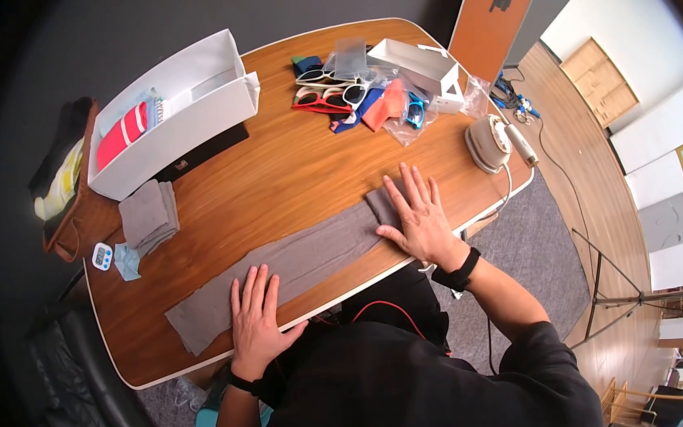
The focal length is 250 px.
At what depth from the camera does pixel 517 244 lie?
46.19 inches

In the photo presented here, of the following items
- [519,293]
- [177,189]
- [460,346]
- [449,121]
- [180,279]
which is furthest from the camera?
[460,346]

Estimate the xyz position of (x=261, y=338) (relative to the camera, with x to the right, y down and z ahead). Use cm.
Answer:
(-14.1, 21.0, 37.1)

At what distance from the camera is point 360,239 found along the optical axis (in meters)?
0.472

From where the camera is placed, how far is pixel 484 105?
58.2cm

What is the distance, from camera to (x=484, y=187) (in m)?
0.514

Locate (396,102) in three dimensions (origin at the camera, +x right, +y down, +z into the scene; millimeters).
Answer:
(119, -254, 514)

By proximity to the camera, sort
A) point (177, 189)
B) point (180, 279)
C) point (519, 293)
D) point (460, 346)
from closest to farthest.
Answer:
point (519, 293), point (180, 279), point (177, 189), point (460, 346)

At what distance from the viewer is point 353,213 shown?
0.483 meters

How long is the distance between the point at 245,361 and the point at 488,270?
1.492ft

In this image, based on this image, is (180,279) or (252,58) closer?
(180,279)

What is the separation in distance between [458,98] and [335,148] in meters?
0.333

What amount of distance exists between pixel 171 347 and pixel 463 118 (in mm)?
880

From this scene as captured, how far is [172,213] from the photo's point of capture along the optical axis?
1.428 feet

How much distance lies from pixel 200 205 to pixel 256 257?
0.179 meters

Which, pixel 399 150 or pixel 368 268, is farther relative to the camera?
pixel 399 150

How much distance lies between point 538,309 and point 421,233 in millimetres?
264

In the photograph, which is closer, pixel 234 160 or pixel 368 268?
pixel 368 268

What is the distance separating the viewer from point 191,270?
0.431m

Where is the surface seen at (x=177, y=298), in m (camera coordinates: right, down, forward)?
(-0.340, 0.165, 0.403)

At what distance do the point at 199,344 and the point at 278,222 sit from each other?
12.07 inches

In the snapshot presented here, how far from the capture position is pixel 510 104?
1.412 metres

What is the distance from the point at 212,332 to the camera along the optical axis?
1.313 feet
